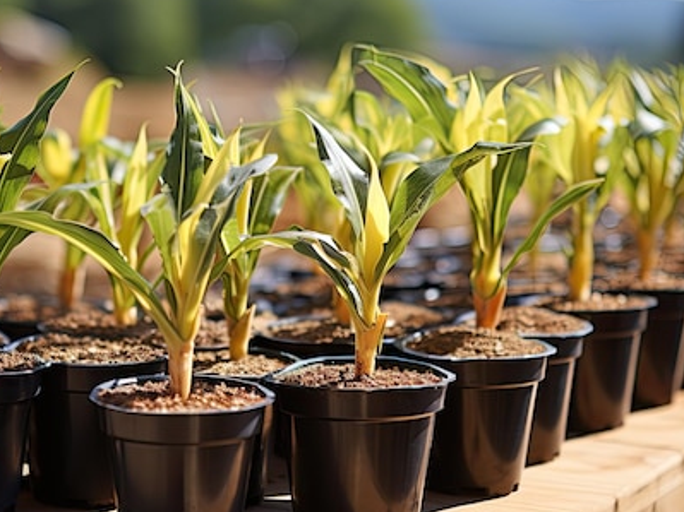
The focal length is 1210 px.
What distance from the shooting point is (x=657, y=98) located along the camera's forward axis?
2861 mm

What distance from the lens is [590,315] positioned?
2.33 meters

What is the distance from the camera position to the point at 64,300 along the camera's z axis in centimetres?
251

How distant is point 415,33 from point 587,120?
63.0m

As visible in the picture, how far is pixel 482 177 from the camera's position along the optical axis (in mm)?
2056

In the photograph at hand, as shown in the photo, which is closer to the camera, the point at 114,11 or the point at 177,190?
the point at 177,190

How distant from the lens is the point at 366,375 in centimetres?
163

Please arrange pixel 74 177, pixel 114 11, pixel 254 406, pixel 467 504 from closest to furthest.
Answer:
pixel 254 406 < pixel 467 504 < pixel 74 177 < pixel 114 11

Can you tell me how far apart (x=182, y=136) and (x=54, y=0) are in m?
59.7

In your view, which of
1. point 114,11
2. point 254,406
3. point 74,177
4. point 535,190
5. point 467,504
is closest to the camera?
point 254,406

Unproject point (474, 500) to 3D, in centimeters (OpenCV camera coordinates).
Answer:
(20, 37, 182)

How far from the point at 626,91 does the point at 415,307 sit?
1169 mm

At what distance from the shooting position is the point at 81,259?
2.43m

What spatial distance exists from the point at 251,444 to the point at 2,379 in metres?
0.38

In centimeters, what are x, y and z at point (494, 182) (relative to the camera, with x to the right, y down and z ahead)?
(25, -12, 204)

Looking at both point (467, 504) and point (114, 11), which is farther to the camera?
point (114, 11)

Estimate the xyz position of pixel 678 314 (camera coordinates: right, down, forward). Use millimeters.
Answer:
(715, 124, 2633)

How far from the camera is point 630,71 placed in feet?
8.88

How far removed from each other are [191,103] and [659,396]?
1.46 m

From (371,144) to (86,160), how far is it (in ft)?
1.83

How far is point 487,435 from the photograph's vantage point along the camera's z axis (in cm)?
184

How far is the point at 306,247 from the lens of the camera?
5.03 feet

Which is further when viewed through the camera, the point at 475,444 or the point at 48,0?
the point at 48,0
